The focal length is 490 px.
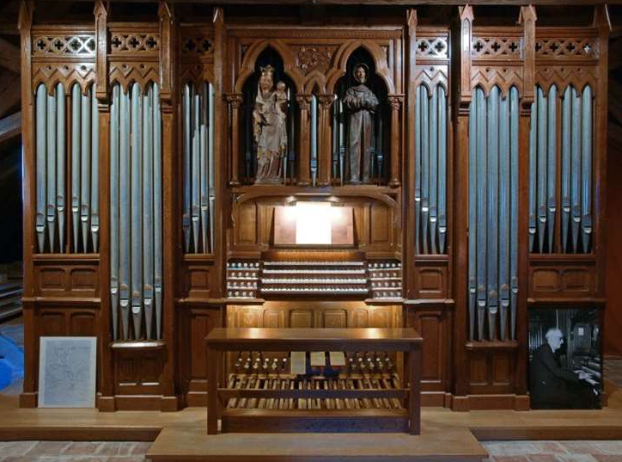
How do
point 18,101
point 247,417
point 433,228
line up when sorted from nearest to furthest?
point 247,417
point 433,228
point 18,101

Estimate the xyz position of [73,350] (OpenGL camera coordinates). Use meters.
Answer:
(-2.61, -1.31, -5.34)

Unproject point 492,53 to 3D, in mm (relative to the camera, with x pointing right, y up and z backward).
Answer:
(1980, 1928, -5288)

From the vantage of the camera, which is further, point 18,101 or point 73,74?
point 18,101

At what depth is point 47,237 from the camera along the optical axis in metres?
5.36

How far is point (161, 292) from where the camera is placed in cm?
532

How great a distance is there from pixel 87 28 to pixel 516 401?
619cm

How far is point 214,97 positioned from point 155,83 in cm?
64

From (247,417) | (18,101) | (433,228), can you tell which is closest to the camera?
(247,417)

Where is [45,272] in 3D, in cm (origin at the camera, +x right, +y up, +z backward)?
(-293, -45, -535)

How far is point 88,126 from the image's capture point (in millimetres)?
5313

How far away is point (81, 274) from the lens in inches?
211

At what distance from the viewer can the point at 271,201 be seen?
19.1 ft

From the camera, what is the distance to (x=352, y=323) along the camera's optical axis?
5.73 meters

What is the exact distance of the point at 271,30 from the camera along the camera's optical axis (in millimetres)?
5440

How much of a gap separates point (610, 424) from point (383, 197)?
128 inches

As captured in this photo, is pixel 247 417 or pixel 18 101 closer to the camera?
pixel 247 417

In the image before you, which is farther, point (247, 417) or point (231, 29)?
point (231, 29)

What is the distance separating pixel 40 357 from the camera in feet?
17.5

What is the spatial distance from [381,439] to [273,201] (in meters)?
2.85

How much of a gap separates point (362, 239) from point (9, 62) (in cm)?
490

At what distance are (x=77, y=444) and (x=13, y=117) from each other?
4354 mm

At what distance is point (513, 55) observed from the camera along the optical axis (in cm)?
527
